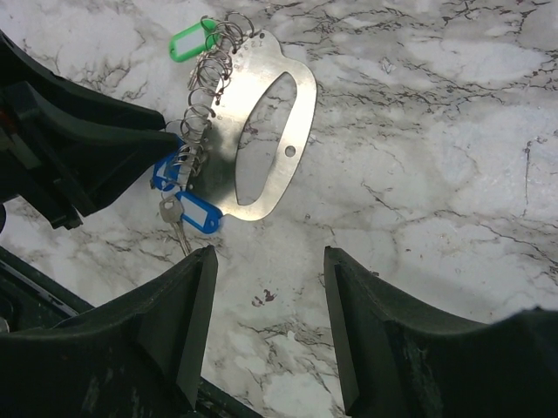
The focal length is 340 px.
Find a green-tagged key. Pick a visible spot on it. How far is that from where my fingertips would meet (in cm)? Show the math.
Where the fingertips would meet: pixel (268, 256), depth ≈ 14.9 cm
Green-tagged key: pixel (187, 43), depth ≈ 27.6 cm
Forward = object depth - fingertip depth = 27.6 - 14.9 = 12.7 cm
Right of the fingertips ≈ -7.1 cm
Down from the fingertips ≈ -15.6 cm
Total distance = √(forward² + right² + down²) = √(12.7² + (-7.1)² + (-15.6)²) = 21.3 cm
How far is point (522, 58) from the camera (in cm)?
19.8
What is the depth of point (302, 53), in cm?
24.4
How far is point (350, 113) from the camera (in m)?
0.234
